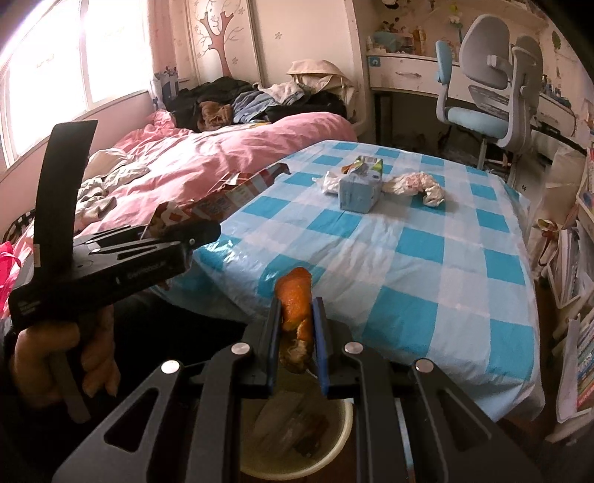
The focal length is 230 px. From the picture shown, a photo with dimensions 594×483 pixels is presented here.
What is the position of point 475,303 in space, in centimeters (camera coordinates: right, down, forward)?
(16.2, 4.9, 15.7)

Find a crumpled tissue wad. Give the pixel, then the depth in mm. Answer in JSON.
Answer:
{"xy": [420, 186], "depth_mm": 291}

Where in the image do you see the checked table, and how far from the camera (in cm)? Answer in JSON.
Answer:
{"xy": [427, 260], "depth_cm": 21.1}

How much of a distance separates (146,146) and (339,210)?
1.117 meters

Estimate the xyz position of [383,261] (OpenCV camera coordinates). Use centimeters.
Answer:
(8.8, 1.1, 21.9)

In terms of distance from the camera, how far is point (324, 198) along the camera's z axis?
0.338 metres

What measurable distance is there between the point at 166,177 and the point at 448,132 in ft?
5.184

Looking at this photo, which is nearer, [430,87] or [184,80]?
[430,87]

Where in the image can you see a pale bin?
(336, 442)

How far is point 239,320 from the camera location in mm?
369

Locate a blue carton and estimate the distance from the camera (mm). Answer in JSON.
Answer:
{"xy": [360, 190], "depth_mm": 278}

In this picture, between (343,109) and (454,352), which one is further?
(343,109)

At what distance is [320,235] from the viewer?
26.5 centimetres

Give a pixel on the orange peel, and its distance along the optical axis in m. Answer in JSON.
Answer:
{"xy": [295, 297], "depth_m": 0.122}

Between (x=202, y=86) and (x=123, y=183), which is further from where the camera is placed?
(x=202, y=86)

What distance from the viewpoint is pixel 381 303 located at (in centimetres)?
17.8

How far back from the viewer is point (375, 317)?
169 mm

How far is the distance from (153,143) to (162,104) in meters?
0.450

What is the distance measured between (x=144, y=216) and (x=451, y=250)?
0.459m

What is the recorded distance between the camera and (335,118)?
27.34 inches

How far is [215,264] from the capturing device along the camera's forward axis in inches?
10.30

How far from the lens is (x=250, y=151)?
481 mm
